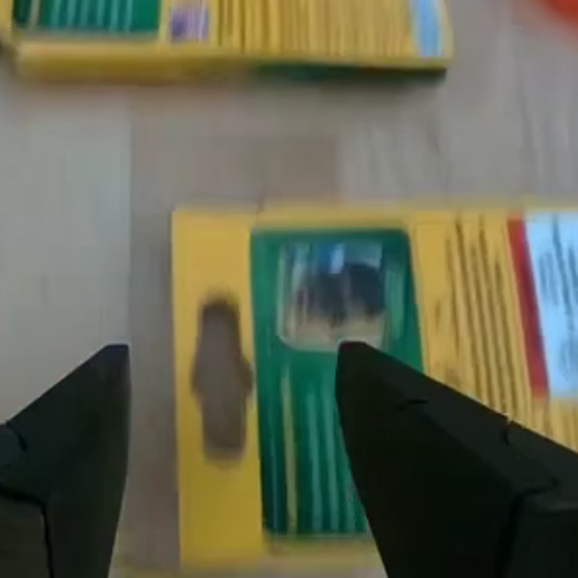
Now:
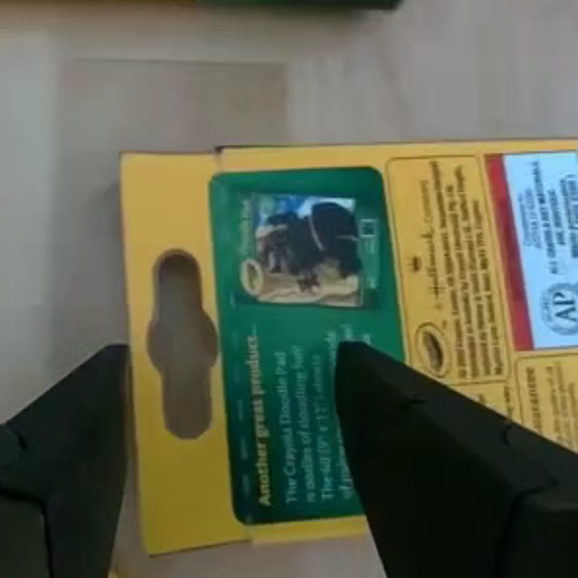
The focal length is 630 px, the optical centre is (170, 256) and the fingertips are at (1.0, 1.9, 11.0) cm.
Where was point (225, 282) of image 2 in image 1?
[262, 324]
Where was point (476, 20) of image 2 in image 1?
[513, 94]
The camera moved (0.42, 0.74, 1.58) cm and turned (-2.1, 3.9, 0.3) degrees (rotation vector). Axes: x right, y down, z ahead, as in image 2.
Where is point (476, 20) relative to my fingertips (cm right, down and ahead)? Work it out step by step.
In image 1: (513, 94)
Lens distortion: small
Corrected for the turn = (513, 94) rotated by (2.1, -3.9, -0.3) degrees = (462, 73)
Parallax in y = 73 - 20 = 53 px
Pixels from centre = 73 - 256 = -183 px
Depth = (focal length × move down - pixels from centre × move ahead) / parallax = (630 × 0.74 - (-183) × 1.58) / 53 = (466.2 - (-289.14)) / 53 = 755.34 / 53 = 14.3 cm
Right of the camera = (x - centre x) × depth / focal length = (476 - 170) × 14.3 / 630 = 6.9 cm
Down from the camera = (y - centre y) × depth / focal length = (20 - 256) × 14.3 / 630 = -5.4 cm
From the fingertips = (right, down, depth) - fingertips = (6.9, -5.4, 14.3) - (1.0, 1.9, 11.0) = (5.9, -7.3, 3.3) cm
Would closing now pinch that exact spot? no
